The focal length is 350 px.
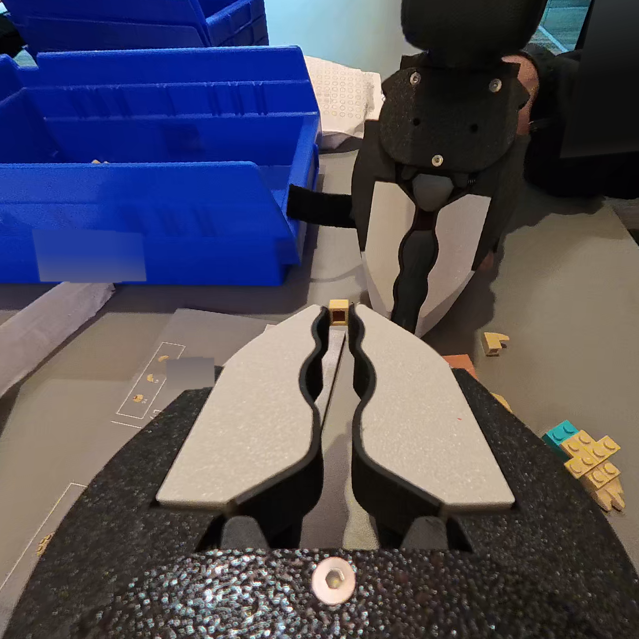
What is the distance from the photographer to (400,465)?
0.218 feet

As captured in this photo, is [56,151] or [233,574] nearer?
[233,574]

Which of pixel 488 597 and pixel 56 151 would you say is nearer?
pixel 488 597

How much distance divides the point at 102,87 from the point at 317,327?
0.391 m

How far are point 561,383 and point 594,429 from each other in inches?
1.20

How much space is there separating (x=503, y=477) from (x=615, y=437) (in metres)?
0.181

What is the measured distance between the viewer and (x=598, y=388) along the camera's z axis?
0.203m

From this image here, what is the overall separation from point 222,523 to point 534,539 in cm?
5.2

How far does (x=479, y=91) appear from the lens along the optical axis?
18.4 centimetres

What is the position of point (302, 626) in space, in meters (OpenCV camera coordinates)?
(-0.002, 0.039, 0.042)

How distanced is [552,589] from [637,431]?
0.200 meters

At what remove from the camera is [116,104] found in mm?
376

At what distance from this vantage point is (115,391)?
23.0cm

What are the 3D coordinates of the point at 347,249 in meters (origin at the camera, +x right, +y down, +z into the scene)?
(0.026, -0.058, 0.306)

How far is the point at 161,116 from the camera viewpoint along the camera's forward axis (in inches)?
14.92

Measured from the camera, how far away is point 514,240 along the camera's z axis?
11.70 inches

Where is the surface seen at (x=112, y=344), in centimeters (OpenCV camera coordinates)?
(-14.3, 1.9, 25.6)

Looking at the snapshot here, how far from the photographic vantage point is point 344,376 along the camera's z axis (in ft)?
0.734

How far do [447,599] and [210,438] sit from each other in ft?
0.169

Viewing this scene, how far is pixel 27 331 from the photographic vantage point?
0.236 metres
